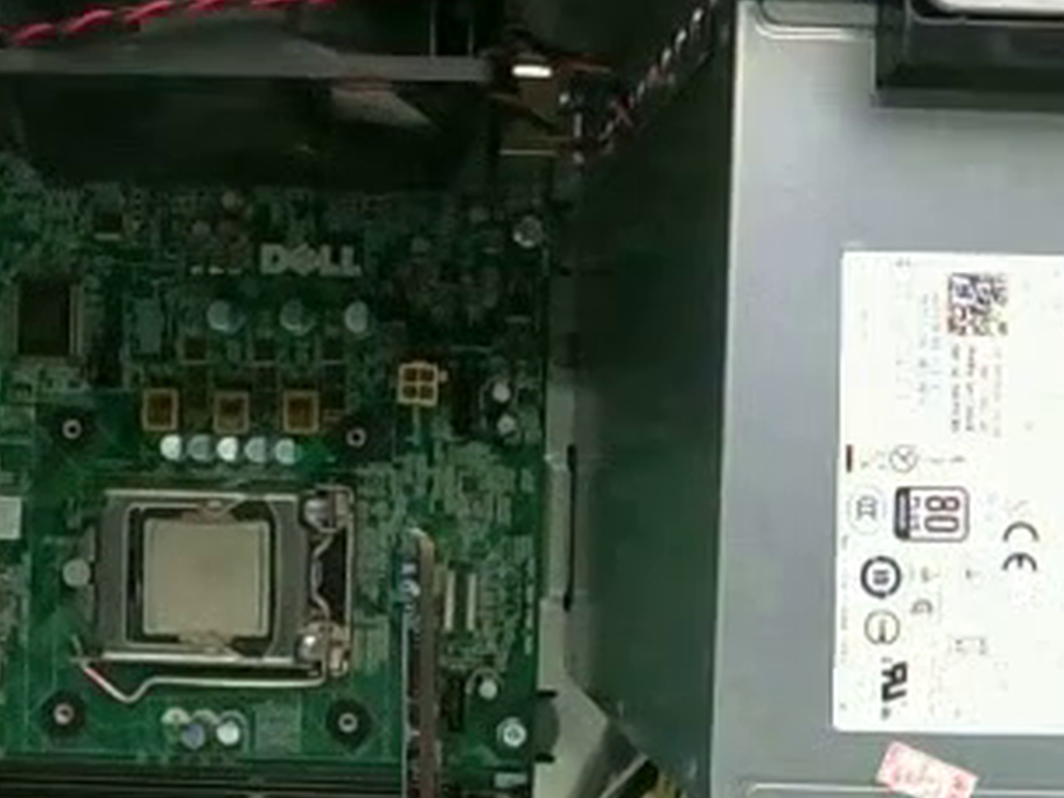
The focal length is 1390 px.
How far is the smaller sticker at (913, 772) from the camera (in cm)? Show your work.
Physical span ≈ 1.5 cm
Edges: (882, 759), (968, 797)
Apparent span = sqrt((968 - 882)^2 + (797 - 759)^2) = 94 px
Distance = focal length * physical span / apparent span = 1390 * 1.5 / 94 = 22.2 cm
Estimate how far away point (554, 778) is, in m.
0.375
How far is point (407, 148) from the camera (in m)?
0.291
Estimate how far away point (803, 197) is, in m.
0.224
